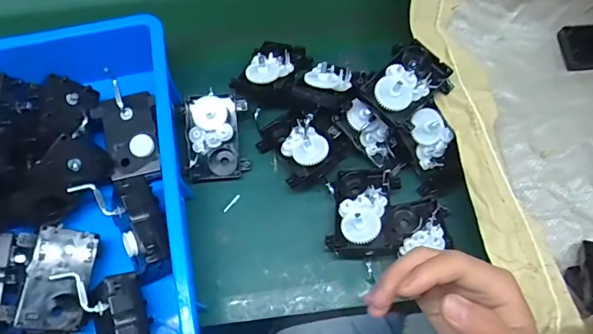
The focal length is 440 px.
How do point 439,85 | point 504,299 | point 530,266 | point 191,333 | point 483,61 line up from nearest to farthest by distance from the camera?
1. point 504,299
2. point 191,333
3. point 530,266
4. point 439,85
5. point 483,61

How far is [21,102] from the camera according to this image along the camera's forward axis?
0.446m

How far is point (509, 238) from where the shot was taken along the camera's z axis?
449 millimetres

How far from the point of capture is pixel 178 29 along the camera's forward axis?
0.915 m

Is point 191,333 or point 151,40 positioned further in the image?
point 151,40

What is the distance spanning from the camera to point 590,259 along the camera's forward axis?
501 millimetres

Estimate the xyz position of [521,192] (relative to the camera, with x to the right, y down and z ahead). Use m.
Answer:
(0.276, 0.031, 0.539)

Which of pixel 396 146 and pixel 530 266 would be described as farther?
pixel 396 146

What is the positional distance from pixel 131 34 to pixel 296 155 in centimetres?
24.5

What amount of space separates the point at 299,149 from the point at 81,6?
800mm

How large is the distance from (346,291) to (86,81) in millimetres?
397

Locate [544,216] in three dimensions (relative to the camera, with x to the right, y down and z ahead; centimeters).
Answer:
(30.5, 6.0, 54.0)

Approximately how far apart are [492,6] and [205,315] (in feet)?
1.751

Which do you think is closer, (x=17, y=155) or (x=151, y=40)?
(x=17, y=155)

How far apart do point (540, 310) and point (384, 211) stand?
6.98 inches

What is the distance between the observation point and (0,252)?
451 millimetres

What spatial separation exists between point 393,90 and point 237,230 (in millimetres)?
239

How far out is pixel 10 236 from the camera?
46.0cm

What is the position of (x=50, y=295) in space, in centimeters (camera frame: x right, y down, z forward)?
(-24.3, 12.7, 43.4)

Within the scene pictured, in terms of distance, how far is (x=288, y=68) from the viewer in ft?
1.849

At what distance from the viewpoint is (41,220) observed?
489 millimetres

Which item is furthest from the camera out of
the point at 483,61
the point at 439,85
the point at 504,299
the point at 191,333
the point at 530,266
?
the point at 483,61

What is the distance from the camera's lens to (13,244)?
460mm
